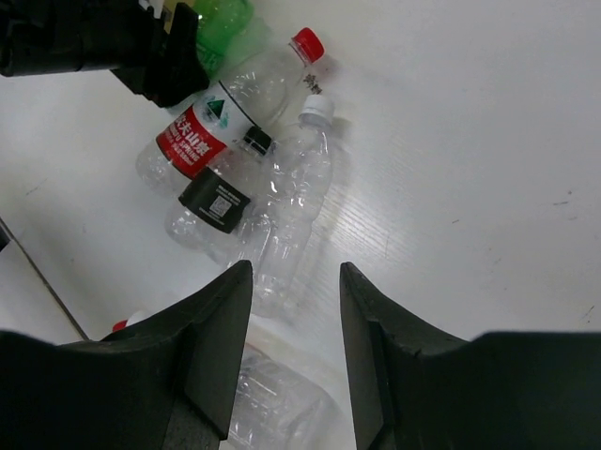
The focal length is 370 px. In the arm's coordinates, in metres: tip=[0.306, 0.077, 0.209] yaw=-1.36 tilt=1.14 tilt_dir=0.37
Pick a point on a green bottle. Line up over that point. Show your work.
Green bottle: at (226, 18)
Spot straight below the gripper: (373, 294)
Offset right in the image ≈ -0.144 m
Offset up in the image ≈ 0.299 m
Image right, in the arm's axes = (cos(yaw), sin(yaw)) = (cos(-1.36), sin(-1.36)) = (0.209, -0.978)
Image up, in the arm's axes = (-sin(yaw), cos(yaw)) = (0.978, 0.209)
Move = offset right × image right + offset up × image up = -0.144 × (0.209, -0.978) + 0.299 × (0.978, 0.209) = (0.262, 0.203) m
New position = tip + move = (0.306, 0.077) + (0.262, 0.203) = (0.568, 0.280) m
Length of the move = √(0.262² + 0.203²) = 0.331 m
Lined up before the move (within 0.02 m)? 0.331 ≥ 0.02, so no
